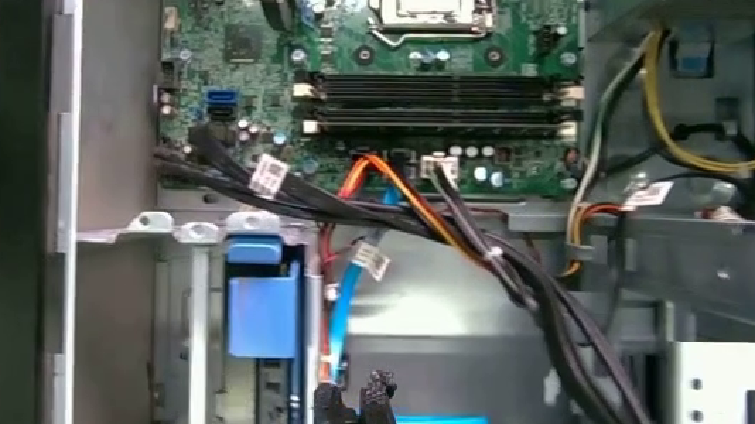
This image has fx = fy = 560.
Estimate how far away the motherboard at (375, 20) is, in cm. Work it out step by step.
True size ~ 24.0 cm
Edges: (163, 20), (576, 20)
Size in the image = 576 - 163 = 413 px
Distance = focal length * true size / size in the image = 560 * 24.0 / 413 = 32.5 cm
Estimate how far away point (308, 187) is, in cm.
25.5
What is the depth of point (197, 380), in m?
0.187
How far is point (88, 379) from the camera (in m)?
0.237
